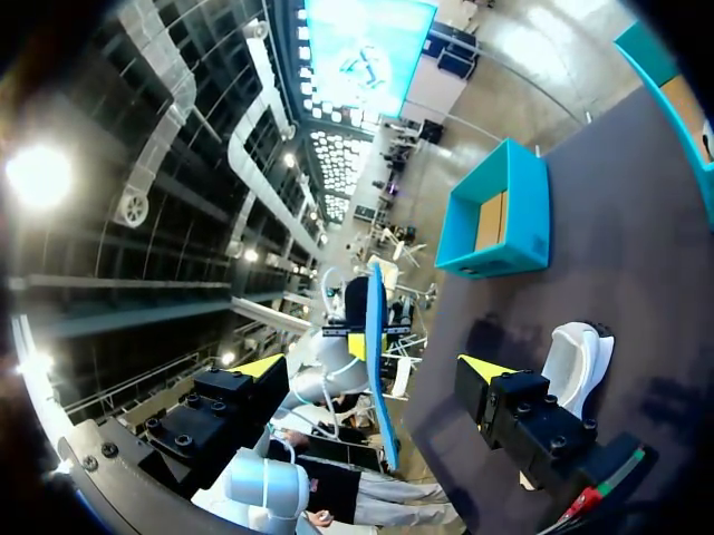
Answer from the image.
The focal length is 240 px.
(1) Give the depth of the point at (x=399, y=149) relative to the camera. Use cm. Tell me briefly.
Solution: The depth of the point at (x=399, y=149) is 657.2 centimetres.
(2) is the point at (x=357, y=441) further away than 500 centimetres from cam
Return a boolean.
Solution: False
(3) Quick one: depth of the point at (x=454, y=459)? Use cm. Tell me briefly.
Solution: The point at (x=454, y=459) has a depth from the camera of 46.6 centimetres.
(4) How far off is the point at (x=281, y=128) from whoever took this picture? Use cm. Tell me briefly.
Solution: The point at (x=281, y=128) has a depth from the camera of 561.6 centimetres.
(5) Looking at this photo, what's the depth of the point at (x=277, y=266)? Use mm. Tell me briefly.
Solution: Relative to the camera, the point at (x=277, y=266) sits at a depth of 7427 millimetres.
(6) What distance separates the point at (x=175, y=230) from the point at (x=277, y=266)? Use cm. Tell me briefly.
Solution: Measured point to point, the point at (x=175, y=230) and the point at (x=277, y=266) are 393.5 centimetres apart.
